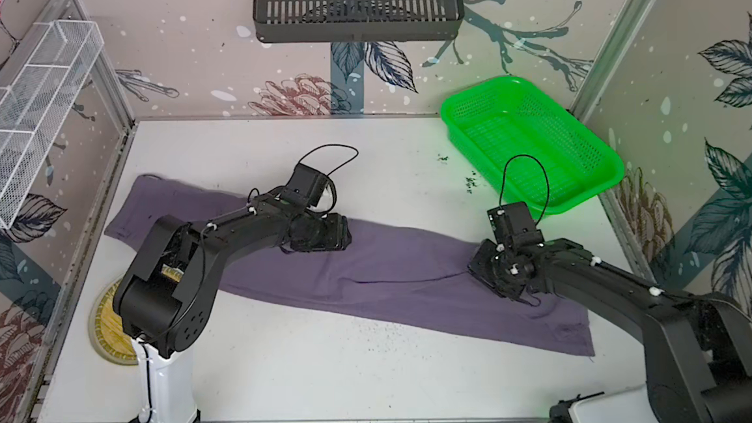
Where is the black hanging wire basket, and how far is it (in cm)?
(359, 5), 108.9 cm
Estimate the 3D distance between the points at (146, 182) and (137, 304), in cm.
60.8
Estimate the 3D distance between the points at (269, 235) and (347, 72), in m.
0.634
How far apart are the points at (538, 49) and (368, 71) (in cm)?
41.0
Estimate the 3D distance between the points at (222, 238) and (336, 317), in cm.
43.1
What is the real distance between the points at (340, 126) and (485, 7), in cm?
46.3
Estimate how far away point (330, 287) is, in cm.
92.7
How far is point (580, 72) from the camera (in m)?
1.189
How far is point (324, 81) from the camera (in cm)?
123.2
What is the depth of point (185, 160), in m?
1.189
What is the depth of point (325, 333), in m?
0.881
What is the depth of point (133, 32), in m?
1.111
